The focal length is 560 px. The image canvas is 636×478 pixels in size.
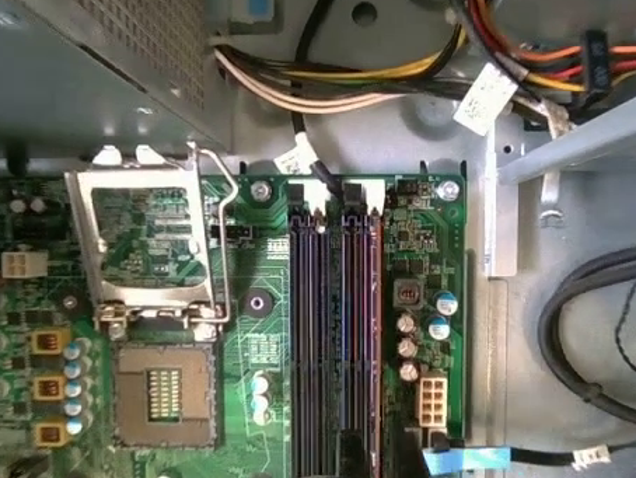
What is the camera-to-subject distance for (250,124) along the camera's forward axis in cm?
22.6

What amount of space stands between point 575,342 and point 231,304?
0.465 feet

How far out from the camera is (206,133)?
0.621 ft

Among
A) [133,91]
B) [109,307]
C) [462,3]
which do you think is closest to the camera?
[133,91]

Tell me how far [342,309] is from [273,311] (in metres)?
0.028

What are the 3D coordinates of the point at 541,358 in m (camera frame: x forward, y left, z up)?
(0.223, -0.093, -0.049)

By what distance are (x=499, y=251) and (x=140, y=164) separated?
0.448 ft

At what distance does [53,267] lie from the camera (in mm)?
221

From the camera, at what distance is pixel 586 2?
0.167 meters

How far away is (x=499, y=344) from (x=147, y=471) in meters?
0.152

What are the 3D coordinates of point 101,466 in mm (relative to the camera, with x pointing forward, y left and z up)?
(219, 87, -91)

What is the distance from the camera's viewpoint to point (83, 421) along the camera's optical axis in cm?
21.7

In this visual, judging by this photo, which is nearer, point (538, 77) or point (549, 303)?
point (538, 77)

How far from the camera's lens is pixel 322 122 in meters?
0.224

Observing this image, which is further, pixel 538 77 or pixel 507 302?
pixel 507 302

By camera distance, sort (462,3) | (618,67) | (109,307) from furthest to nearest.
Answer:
(109,307) → (618,67) → (462,3)

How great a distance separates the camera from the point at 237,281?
21.6cm

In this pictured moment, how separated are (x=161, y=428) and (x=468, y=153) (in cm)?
16.4

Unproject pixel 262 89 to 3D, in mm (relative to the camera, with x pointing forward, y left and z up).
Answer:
(208, 20, 55)

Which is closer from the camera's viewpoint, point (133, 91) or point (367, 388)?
point (133, 91)

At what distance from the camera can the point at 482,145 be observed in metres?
0.221

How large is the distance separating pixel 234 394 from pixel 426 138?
0.127m

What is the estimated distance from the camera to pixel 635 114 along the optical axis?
0.107 m
